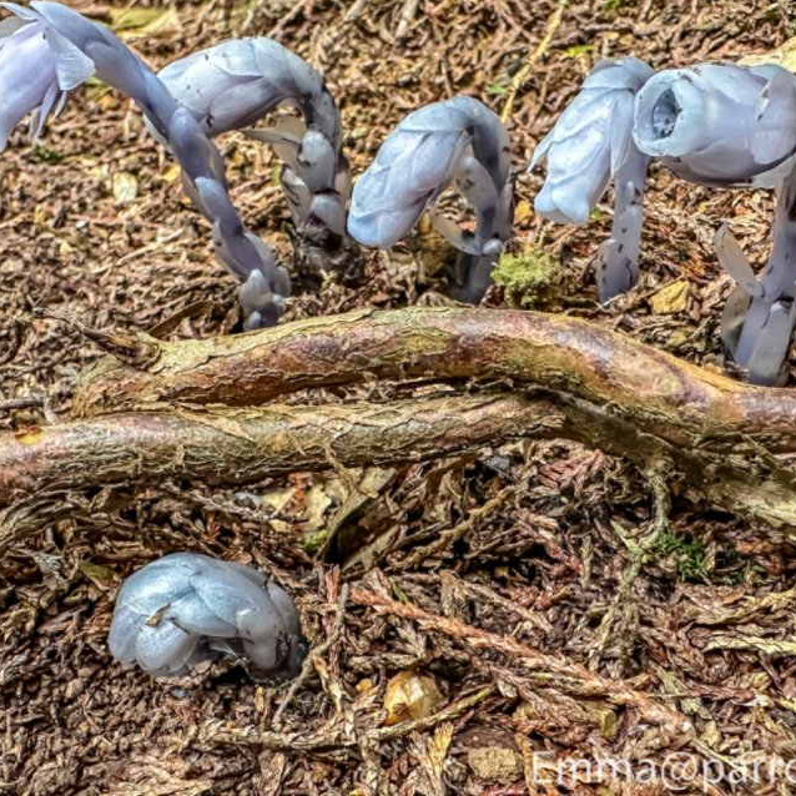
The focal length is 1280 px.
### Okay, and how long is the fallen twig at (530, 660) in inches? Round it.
My estimate is 3 inches.

